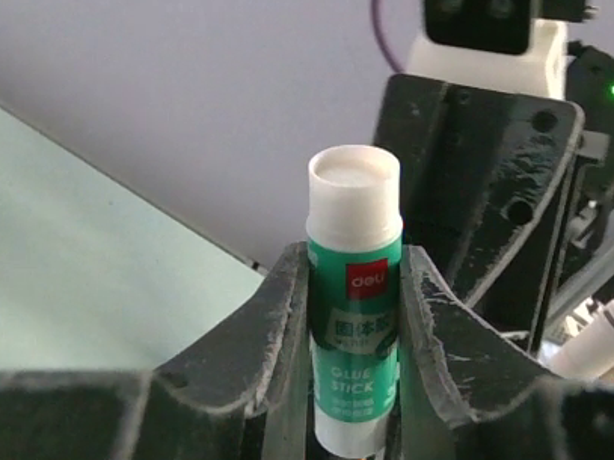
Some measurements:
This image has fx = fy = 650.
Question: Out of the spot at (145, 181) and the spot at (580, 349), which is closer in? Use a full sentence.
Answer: In the depth comparison of the spot at (145, 181) and the spot at (580, 349), the closer one is the spot at (145, 181).

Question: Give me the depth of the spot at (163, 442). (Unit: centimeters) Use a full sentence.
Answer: The spot at (163, 442) is at a depth of 5 cm.

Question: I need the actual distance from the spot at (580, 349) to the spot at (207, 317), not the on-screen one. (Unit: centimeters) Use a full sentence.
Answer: The spot at (207, 317) lies at a distance from the spot at (580, 349) of about 66 cm.

